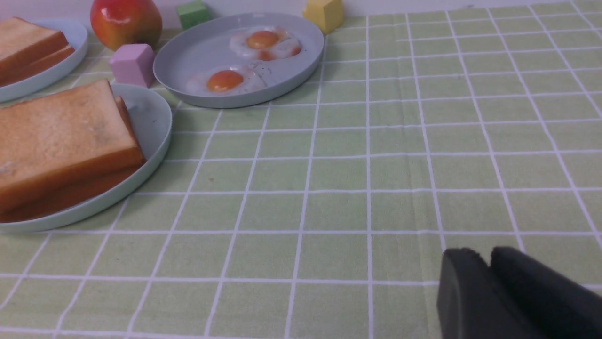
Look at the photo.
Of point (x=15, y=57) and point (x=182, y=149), point (x=15, y=57) is higher.
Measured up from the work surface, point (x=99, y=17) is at 5.8 centimetres.
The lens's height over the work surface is 23.5 centimetres.
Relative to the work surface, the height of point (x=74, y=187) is 2.2 centimetres.
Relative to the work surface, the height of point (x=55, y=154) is 4.4 centimetres.
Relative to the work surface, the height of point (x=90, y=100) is 4.5 centimetres.
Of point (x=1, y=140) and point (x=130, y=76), point (x=1, y=140) is higher.
